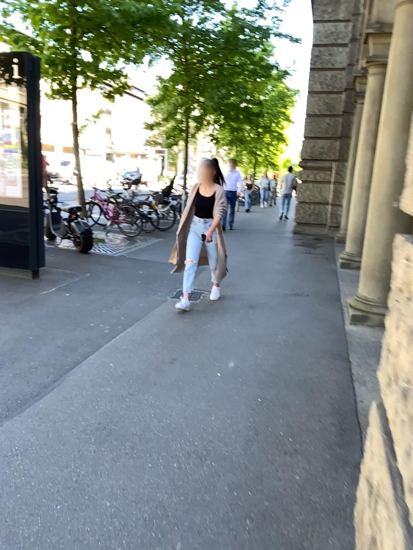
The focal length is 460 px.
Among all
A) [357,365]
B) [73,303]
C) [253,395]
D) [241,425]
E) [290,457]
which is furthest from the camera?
[73,303]

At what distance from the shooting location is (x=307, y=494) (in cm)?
207

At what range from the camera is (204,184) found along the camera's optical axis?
15.6 ft

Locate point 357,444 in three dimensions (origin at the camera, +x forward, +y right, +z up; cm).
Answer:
(246, 80, -91)

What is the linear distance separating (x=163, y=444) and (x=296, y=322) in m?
2.45

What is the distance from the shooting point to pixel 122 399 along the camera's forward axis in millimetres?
2842

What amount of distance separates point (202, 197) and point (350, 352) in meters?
2.16

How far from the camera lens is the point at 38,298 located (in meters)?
4.81

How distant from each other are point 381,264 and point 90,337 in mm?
2934

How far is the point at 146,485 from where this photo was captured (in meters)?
2.07

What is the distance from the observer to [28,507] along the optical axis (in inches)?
75.1

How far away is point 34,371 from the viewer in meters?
3.14

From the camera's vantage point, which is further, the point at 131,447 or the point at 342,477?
the point at 131,447

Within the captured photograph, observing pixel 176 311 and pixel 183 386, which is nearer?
pixel 183 386

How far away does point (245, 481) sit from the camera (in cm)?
214

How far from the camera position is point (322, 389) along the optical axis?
311 centimetres

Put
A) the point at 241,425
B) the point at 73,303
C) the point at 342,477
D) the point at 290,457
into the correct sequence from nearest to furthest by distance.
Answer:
the point at 342,477 < the point at 290,457 < the point at 241,425 < the point at 73,303

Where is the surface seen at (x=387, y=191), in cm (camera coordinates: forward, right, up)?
(428, 167, 76)

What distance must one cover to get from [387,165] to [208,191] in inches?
68.5

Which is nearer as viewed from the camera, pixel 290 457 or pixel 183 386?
pixel 290 457

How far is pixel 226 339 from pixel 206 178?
1729 millimetres

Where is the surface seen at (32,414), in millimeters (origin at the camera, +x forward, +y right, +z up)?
(2604, -989, -799)

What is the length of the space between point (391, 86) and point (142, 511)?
4065mm
